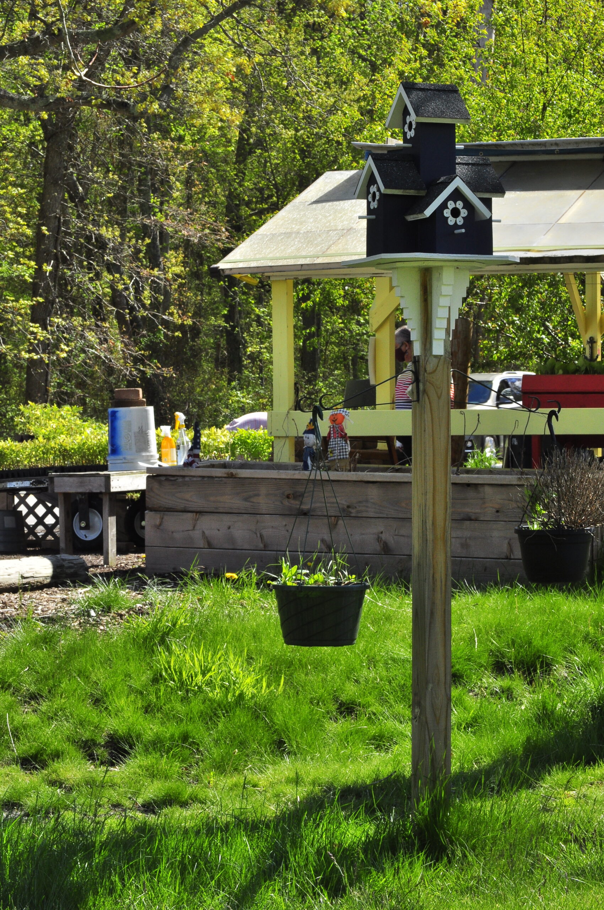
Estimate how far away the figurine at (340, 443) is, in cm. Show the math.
Edge pixels: (337, 410), (339, 471)
Real span ~ 31.6 cm
Apparent span = sqrt((339 - 337)**2 + (471 - 410)**2) = 61 px
Focal length ~ 2820 px
Distance = focal length * real span / apparent span = 2820 * 31.6 / 61 = 1460.9 cm
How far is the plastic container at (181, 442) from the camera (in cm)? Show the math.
Edge pixels: (180, 412), (182, 465)
Real span ~ 29.0 cm
Apparent span = sqrt((182 - 180)**2 + (465 - 412)**2) = 53 px
Distance = focal length * real span / apparent span = 2820 * 29.0 / 53 = 1543.0 cm
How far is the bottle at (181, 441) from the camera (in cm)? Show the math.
Edge pixels: (179, 411), (182, 465)
Real span ~ 29.3 cm
Apparent span = sqrt((182 - 179)**2 + (465 - 411)**2) = 54 px
Distance = focal length * real span / apparent span = 2820 * 29.3 / 54 = 1530.1 cm
